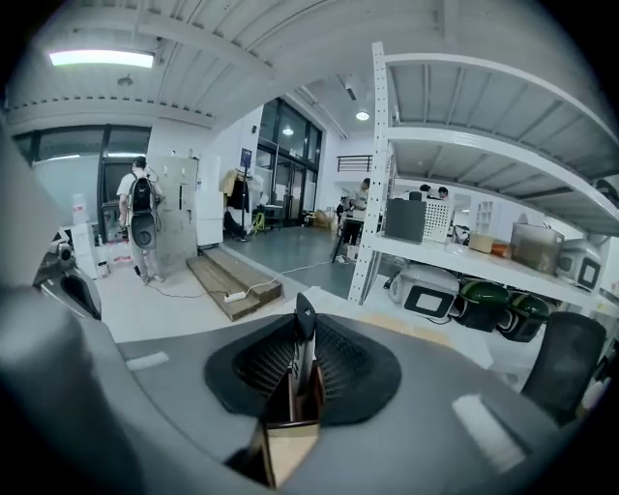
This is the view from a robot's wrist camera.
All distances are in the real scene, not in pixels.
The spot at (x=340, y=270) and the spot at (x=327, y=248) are 0.98m apart.
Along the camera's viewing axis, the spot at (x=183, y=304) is 1.31m out.
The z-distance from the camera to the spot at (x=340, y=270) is 2.06m.
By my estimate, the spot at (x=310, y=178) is 5.54m from the camera.
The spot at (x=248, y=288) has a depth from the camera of 1.58m.
